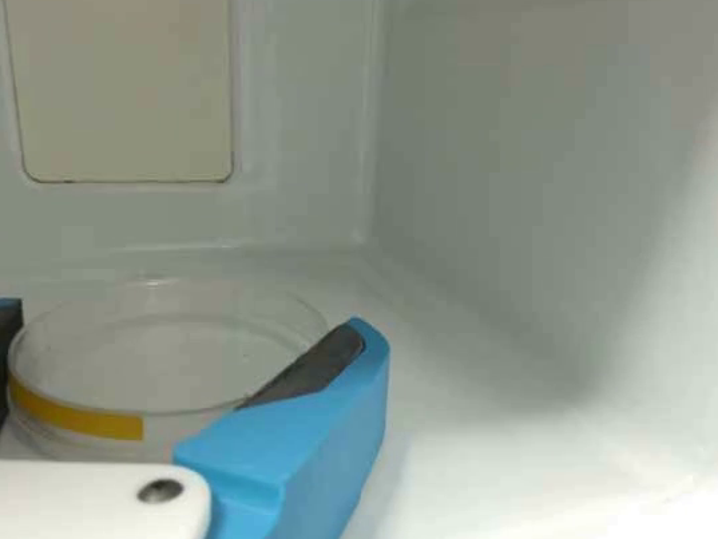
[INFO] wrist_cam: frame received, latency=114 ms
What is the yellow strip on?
The side of the clear dish
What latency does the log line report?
114 ms
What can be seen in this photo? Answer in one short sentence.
A clear round dish with a yellow strip, a blue and white gripper with dark pads, and a pale box-like interior with a beige panel.
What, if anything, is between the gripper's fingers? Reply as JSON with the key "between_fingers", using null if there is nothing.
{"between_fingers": "clear round dish"}
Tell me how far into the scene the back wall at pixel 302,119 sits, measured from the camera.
333 mm
